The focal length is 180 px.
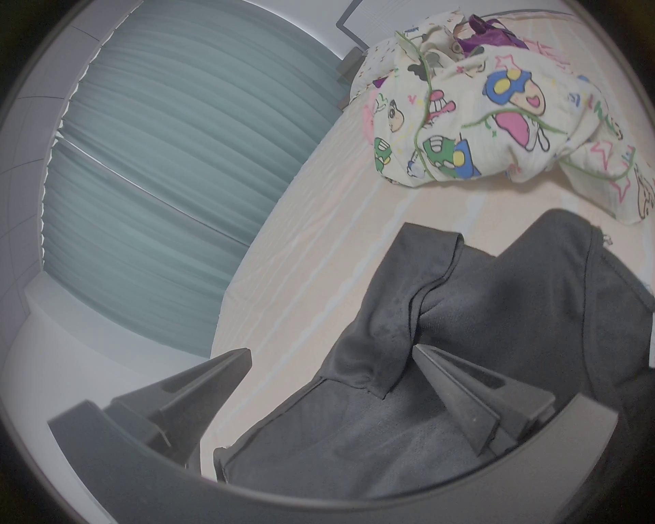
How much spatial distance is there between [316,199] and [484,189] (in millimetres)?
374

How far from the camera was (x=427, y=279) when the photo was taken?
108 mm

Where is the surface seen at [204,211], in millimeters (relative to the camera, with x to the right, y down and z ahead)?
(-939, -392, 1165)

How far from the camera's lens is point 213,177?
1.087m

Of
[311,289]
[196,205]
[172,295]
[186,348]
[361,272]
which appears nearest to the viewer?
[361,272]

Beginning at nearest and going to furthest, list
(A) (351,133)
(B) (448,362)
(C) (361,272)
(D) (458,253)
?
1. (B) (448,362)
2. (D) (458,253)
3. (C) (361,272)
4. (A) (351,133)

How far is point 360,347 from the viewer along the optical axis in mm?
129

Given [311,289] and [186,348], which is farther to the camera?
[186,348]

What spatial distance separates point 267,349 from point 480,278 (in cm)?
31.9

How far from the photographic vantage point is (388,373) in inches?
4.25

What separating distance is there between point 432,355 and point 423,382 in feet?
0.105

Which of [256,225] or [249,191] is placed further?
[256,225]

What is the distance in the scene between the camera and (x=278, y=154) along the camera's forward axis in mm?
1174

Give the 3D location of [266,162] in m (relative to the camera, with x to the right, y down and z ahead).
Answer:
(-0.450, -0.747, 1.174)

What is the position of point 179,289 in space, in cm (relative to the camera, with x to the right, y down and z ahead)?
(-138.0, 25.7, 135.3)

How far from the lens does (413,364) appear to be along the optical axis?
0.099 meters

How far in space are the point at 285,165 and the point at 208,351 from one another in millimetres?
2185

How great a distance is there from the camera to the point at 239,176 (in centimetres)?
115.5

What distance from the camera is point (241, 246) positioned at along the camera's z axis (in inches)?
54.85

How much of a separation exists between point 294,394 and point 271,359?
0.340ft

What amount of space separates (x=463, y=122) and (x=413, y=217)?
3.96 inches

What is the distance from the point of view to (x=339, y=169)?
411 millimetres
